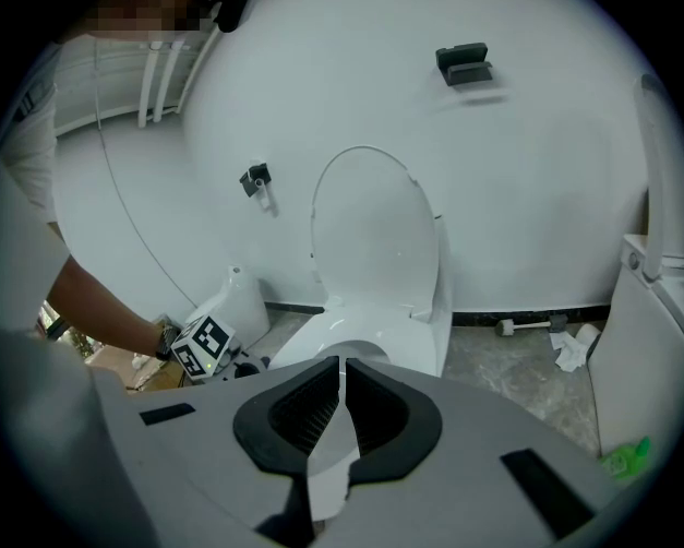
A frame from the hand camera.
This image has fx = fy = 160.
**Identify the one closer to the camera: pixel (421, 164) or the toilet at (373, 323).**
The toilet at (373, 323)

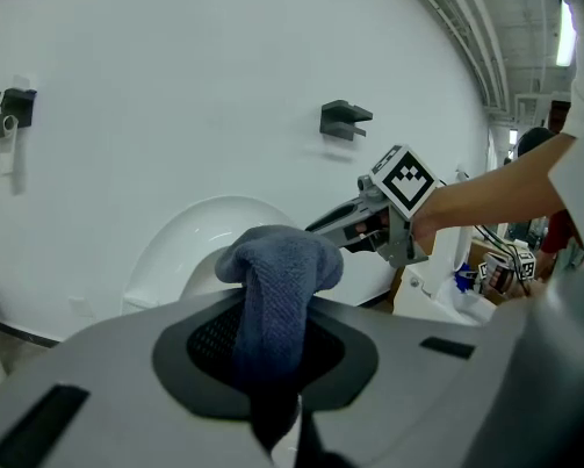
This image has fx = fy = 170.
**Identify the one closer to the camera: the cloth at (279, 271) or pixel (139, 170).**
The cloth at (279, 271)

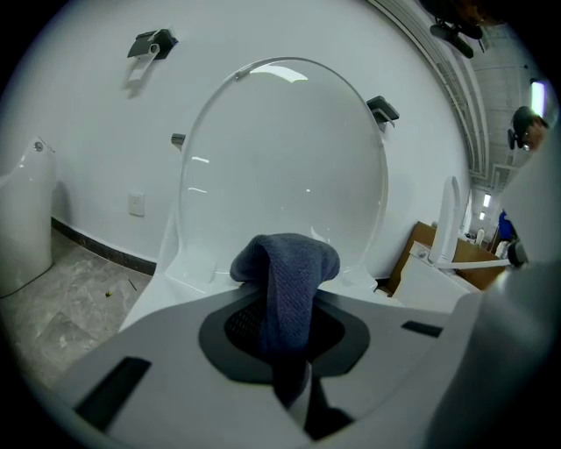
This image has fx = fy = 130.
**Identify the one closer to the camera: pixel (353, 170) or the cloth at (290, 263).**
The cloth at (290, 263)

